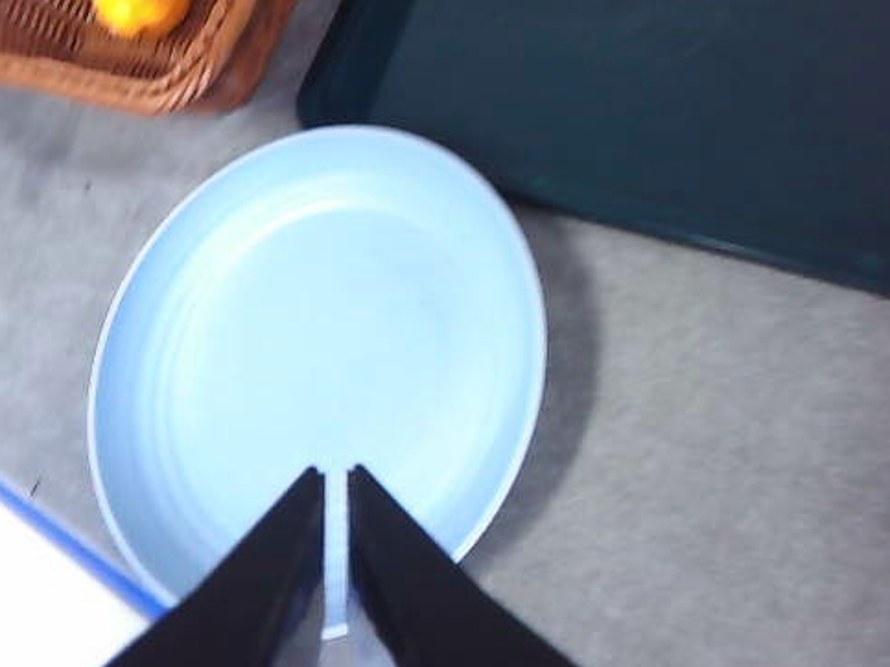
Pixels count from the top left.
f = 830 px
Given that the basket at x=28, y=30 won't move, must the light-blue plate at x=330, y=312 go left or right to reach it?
left

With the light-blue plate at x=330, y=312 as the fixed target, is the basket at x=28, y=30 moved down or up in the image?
down

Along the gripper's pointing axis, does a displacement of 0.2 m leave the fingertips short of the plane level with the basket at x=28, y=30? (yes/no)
yes

